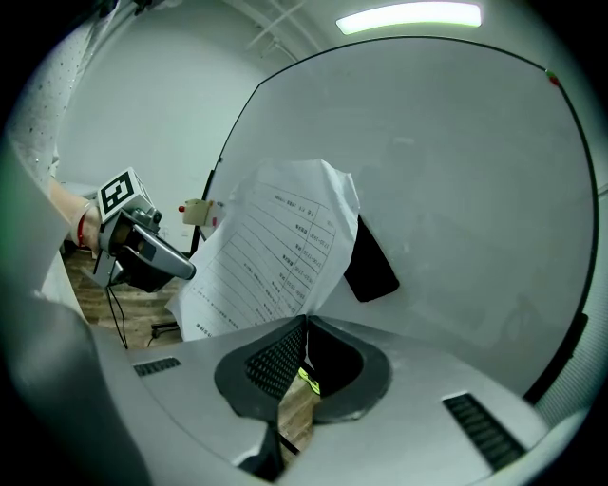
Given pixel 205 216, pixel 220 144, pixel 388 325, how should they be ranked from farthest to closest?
pixel 220 144 > pixel 205 216 > pixel 388 325

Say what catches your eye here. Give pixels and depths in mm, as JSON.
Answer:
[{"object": "paper", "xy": [270, 253], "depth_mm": 146}]

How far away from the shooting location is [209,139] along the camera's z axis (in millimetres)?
1309

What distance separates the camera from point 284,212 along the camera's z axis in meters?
0.146

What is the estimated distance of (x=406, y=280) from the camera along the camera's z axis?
0.478 feet

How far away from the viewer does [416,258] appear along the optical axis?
0.142m

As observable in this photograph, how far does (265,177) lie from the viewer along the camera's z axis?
162mm

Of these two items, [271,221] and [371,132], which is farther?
[371,132]

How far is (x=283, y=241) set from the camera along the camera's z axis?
0.468 ft

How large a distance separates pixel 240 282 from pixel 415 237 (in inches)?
8.25

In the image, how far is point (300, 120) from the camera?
0.287 meters

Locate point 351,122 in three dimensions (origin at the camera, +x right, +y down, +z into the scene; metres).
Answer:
(0.081, -0.215, 0.206)

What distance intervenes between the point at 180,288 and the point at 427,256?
1.060ft

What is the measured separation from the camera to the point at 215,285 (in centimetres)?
15.9

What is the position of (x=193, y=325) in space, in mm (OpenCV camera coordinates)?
(-148, 107, 143)

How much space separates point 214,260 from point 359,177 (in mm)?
233

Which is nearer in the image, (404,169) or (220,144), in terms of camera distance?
(404,169)

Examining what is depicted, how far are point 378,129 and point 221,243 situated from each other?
0.290 m
